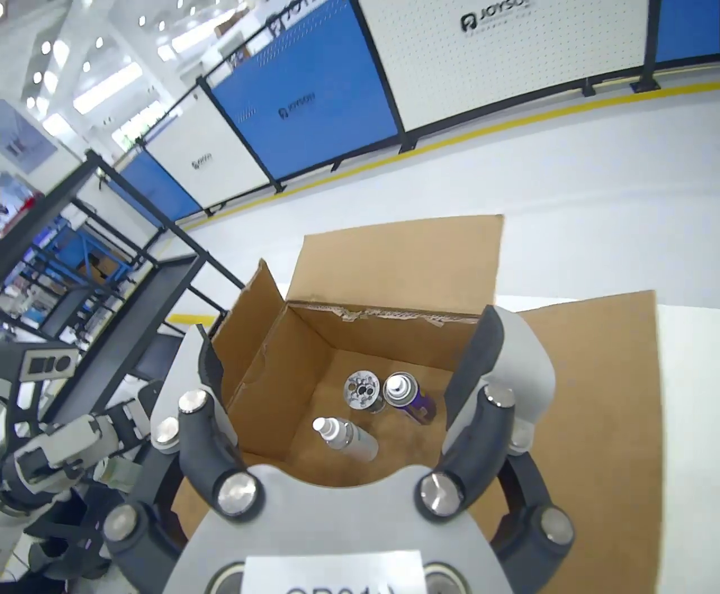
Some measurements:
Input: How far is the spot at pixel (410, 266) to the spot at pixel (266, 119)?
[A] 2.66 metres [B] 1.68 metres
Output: A
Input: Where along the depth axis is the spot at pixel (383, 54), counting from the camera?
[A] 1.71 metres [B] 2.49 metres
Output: A
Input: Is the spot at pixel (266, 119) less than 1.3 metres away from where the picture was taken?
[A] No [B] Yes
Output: A
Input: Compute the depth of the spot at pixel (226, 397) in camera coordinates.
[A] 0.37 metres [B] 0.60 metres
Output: A
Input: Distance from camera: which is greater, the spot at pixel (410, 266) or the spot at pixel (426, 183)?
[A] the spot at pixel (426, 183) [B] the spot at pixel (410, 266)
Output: A
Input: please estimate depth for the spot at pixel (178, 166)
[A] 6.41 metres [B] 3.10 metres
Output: B
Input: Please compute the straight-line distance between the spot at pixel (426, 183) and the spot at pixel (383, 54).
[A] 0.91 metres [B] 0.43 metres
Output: A
